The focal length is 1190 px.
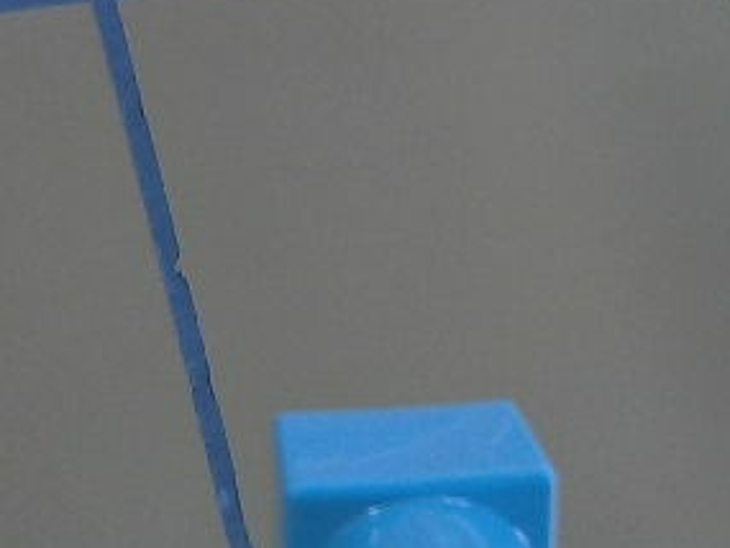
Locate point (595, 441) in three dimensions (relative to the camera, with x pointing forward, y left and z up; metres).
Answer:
(0.550, -0.103, -0.075)

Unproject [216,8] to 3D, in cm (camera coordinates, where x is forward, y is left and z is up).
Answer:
(44.4, 5.6, 10.1)

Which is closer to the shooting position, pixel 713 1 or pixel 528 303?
pixel 528 303

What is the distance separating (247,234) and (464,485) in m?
0.292

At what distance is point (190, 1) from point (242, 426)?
0.518ft

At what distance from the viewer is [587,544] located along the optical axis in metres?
0.541

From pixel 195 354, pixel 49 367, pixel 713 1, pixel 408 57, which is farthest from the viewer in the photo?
pixel 713 1

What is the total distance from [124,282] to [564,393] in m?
0.222

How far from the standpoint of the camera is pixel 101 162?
1.342 feet

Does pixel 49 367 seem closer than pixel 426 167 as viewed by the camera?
Yes

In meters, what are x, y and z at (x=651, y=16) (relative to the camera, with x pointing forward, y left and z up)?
(0.610, -0.148, 0.133)

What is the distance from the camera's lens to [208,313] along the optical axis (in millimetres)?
431

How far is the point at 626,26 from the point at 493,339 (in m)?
0.189

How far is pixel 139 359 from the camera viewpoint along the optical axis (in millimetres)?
412

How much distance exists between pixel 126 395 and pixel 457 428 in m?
0.254

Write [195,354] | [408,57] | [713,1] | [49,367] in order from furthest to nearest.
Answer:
[713,1] > [408,57] > [195,354] > [49,367]

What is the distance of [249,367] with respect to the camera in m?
0.439

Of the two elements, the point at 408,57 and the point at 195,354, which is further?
the point at 408,57

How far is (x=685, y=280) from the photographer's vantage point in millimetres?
604

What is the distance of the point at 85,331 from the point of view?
401 mm

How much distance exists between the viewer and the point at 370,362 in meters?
0.474

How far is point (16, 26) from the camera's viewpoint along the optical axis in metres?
0.393

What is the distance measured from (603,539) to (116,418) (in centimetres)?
24.6
